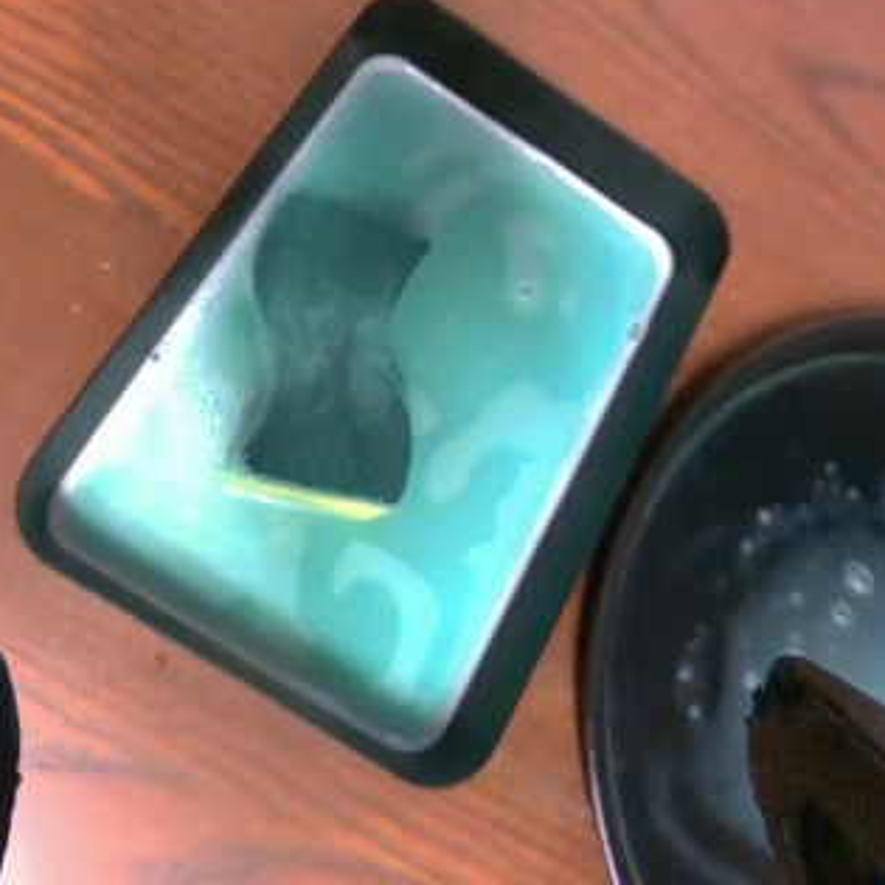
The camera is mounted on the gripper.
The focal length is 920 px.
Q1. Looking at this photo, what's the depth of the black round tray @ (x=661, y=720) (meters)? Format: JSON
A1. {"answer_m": 0.368}

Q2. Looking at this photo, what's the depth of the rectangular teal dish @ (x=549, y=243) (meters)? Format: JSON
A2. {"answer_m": 0.403}

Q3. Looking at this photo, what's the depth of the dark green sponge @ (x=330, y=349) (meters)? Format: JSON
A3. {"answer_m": 0.338}

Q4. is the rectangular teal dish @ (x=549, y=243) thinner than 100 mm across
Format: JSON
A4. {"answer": false}

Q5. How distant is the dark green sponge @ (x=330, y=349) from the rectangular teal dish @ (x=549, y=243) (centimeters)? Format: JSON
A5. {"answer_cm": 12.3}

